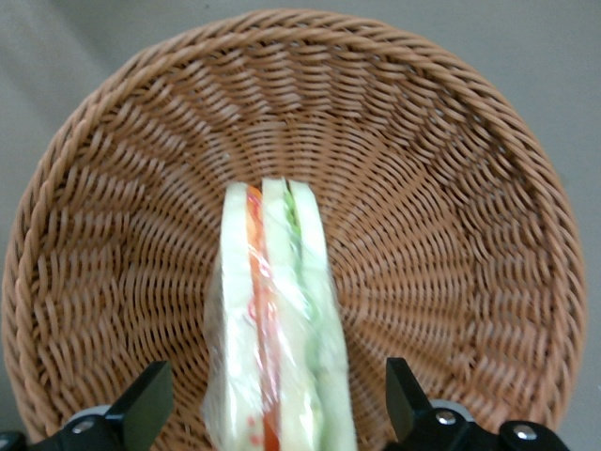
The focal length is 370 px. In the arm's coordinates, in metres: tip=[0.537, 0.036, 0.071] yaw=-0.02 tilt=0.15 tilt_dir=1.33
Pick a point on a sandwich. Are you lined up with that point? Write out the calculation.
Sandwich: pixel (278, 320)
Going straight down, the gripper lands at: (276, 347)
Gap right in the image ≈ 0.002 m
Gap up in the image ≈ 0.017 m
Image right, in the arm's axes = (cos(yaw), sin(yaw)) = (cos(-0.02), sin(-0.02)) = (1.000, -0.020)
Image up, in the arm's axes = (-sin(yaw), cos(yaw)) = (0.020, 1.000)
Move = gap right × image right + gap up × image up = 0.002 × (1.000, -0.020) + 0.017 × (0.020, 1.000) = (0.002, 0.017) m
Goal = tip + move = (0.537, 0.036) + (0.002, 0.017) = (0.539, 0.053) m
Length of the move = √(0.002² + 0.017²) = 0.017 m
Lined up (within 0.02 m)? 0.017 < 0.02, so yes
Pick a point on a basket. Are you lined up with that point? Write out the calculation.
Basket: pixel (451, 179)
Going straight down, the gripper lands at: (276, 347)
Gap right in the image ≈ 0.106 m
Gap up in the image ≈ 0.081 m
Image right, in the arm's axes = (cos(yaw), sin(yaw)) = (cos(-0.02), sin(-0.02)) = (1.000, -0.020)
Image up, in the arm's axes = (-sin(yaw), cos(yaw)) = (0.020, 1.000)
Move = gap right × image right + gap up × image up = 0.106 × (1.000, -0.020) + 0.081 × (0.020, 1.000) = (0.108, 0.079) m
Goal = tip + move = (0.537, 0.036) + (0.108, 0.079) = (0.645, 0.115) m
Length of the move = √(0.108² + 0.079²) = 0.134 m
Lined up (within 0.02 m)? 0.134 ≥ 0.02, so no
